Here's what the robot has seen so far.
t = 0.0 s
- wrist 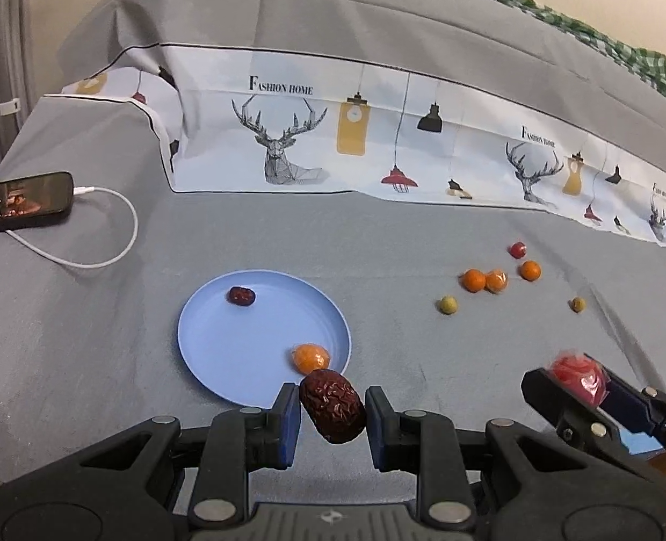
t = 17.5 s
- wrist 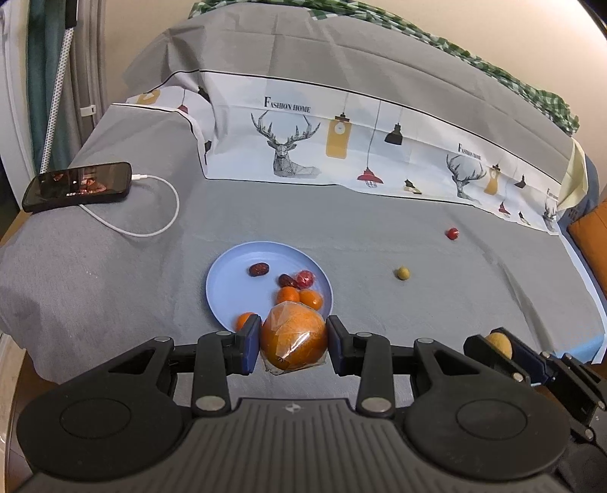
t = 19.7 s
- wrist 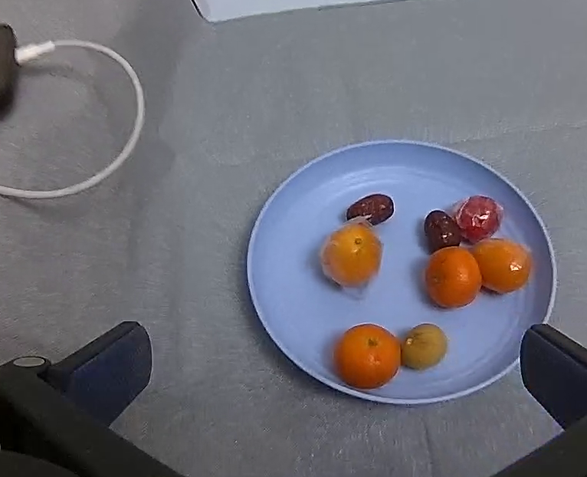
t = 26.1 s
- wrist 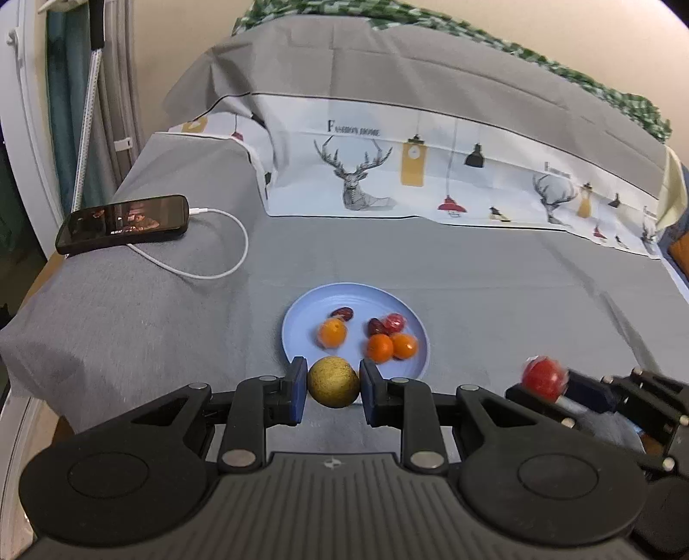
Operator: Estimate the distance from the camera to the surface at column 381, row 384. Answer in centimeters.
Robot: 10.8
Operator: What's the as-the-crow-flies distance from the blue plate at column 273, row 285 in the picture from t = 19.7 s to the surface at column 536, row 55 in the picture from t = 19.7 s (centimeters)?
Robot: 33.7
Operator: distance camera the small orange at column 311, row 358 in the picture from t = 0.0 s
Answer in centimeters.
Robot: 41.9
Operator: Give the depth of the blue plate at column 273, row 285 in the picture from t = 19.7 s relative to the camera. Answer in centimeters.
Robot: 35.9
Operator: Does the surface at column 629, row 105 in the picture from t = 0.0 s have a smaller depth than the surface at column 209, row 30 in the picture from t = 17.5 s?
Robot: No.
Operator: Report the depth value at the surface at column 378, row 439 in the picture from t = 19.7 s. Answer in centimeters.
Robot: 30.9
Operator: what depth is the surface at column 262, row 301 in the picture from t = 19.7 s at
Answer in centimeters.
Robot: 34.2
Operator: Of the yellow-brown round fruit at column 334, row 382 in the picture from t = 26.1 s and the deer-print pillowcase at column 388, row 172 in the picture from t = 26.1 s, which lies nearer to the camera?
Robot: yellow-brown round fruit
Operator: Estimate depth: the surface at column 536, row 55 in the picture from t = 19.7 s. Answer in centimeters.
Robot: 48.2
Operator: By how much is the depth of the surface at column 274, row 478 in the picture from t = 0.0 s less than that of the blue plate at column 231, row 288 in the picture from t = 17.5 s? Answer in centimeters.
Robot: 8.6
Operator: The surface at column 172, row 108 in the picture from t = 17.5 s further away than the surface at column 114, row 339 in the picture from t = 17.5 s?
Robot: Yes.
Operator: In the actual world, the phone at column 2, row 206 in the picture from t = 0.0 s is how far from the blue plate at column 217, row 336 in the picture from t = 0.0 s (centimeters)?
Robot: 27.8
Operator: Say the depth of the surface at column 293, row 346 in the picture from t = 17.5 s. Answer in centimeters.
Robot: 12.1
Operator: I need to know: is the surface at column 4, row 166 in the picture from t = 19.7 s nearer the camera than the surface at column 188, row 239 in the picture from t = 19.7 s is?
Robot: Yes.
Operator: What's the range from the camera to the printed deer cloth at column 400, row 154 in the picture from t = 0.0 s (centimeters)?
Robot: 81.3
